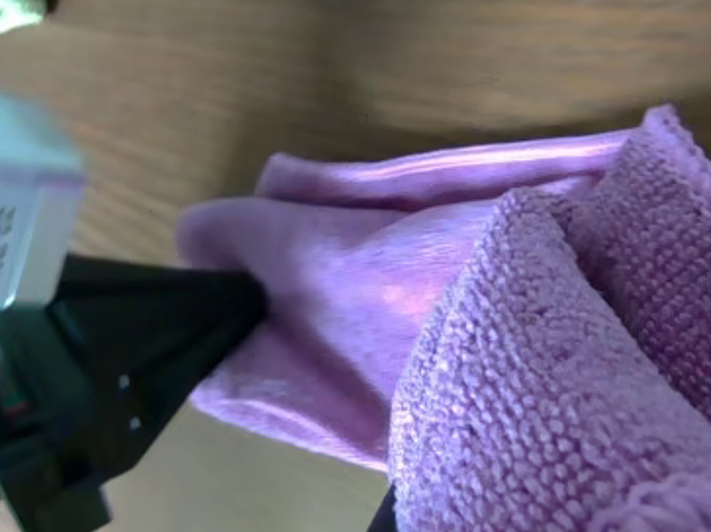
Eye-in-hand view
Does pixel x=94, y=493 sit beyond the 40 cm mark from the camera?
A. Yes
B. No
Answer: B.
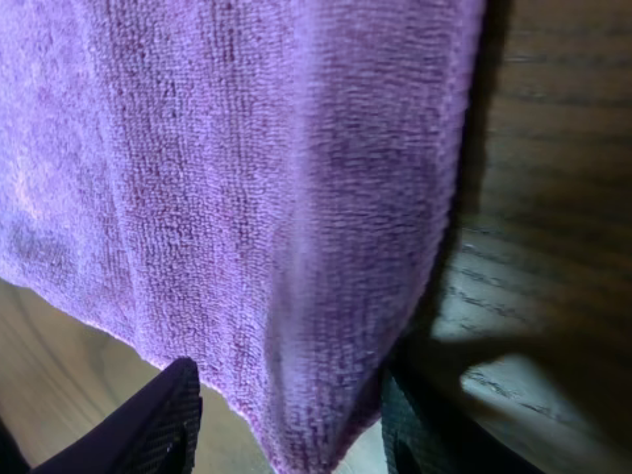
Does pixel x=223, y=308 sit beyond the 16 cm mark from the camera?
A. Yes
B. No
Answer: B.
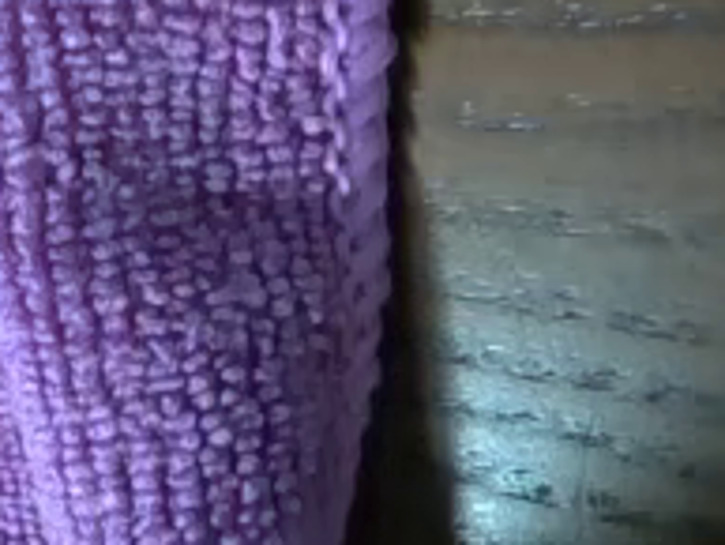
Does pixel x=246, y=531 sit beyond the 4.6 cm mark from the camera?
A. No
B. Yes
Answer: B.
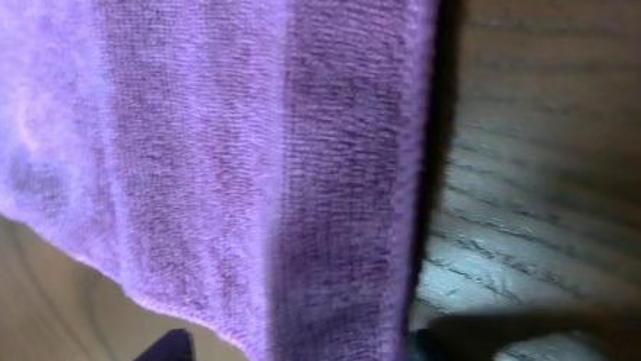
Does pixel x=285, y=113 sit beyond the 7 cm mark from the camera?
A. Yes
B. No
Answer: A.
